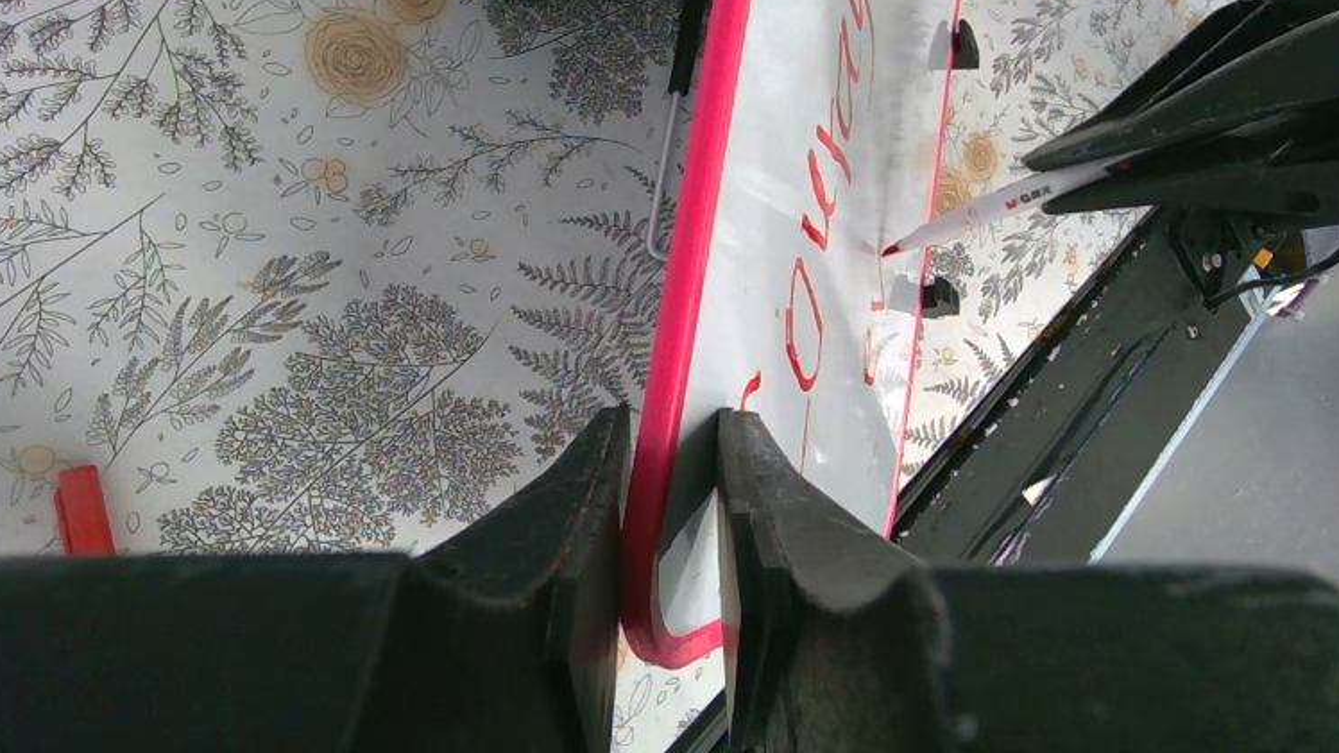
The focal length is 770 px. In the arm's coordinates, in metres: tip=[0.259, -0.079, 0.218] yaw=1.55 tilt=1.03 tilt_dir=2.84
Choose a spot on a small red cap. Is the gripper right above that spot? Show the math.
Small red cap: pixel (85, 533)
Where the gripper would land: (681, 428)
Error right in the picture ≈ -0.141 m
Error up in the picture ≈ -0.041 m
Picture right, in the arm's axes = (cos(yaw), sin(yaw)) = (cos(1.55), sin(1.55)) = (0.021, 1.000)
Picture up, in the arm's axes = (-sin(yaw), cos(yaw)) = (-1.000, 0.021)
Move = error right × picture right + error up × picture up = -0.141 × (0.021, 1.000) + (-0.041) × (-1.000, 0.021) = (0.038, -0.142) m
Target = tip + move = (0.259, -0.079) + (0.038, -0.142) = (0.297, -0.221) m
Length of the move = √(0.038² + (-0.142)²) = 0.147 m
Lined up (within 0.02 m)? 0.147 ≥ 0.02, so no
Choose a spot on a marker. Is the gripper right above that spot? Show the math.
Marker: pixel (1033, 190)
Where the gripper would land: (681, 428)
Error right in the picture ≈ 0.150 m
Error up in the picture ≈ 0.077 m
Picture right, in the arm's axes = (cos(yaw), sin(yaw)) = (cos(1.55), sin(1.55)) = (0.021, 1.000)
Picture up, in the arm's axes = (-sin(yaw), cos(yaw)) = (-1.000, 0.021)
Move = error right × picture right + error up × picture up = 0.150 × (0.021, 1.000) + 0.077 × (-1.000, 0.021) = (-0.074, 0.152) m
Target = tip + move = (0.259, -0.079) + (-0.074, 0.152) = (0.185, 0.073) m
Length of the move = √((-0.074)² + 0.152²) = 0.169 m
Lined up (within 0.02 m)? 0.169 ≥ 0.02, so no
